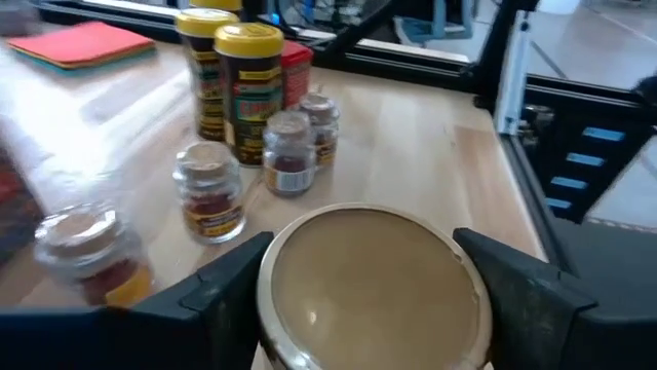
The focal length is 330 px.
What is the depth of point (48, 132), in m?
0.305
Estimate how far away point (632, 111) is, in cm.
43.7
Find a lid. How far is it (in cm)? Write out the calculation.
Position in the image: (372, 269)
Edge pixels: (257, 286), (485, 286)
Apparent size = 485 - 257 = 228 px
Actual size ~ 5.7 cm
Distance = focal length * actual size / apparent size = 330 * 5.7 / 228 = 8.2 cm
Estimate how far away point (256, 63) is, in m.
0.239
